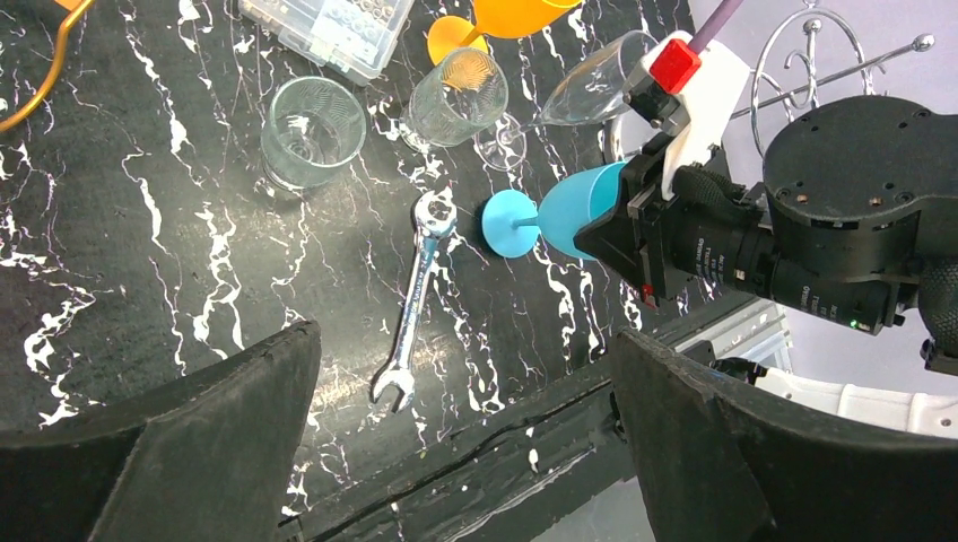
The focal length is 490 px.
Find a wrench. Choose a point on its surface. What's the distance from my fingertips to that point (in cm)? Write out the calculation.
Where the fingertips would meet: at (462, 334), depth: about 14.9 cm
Wrench: at (434, 211), depth: about 51.2 cm
Forward = object depth - fingertip depth = 51.2 - 14.9 = 36.3 cm
Right of the fingertips: about -3.5 cm
Down from the fingertips: about -8.5 cm
Straight-line distance = sqrt(forward^2 + right^2 + down^2) = sqrt(36.3^2 + (-3.5)^2 + (-8.5)^2) = 37.4 cm
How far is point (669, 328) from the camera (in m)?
0.675
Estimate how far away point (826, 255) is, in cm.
19.6
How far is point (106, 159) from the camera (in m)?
0.381
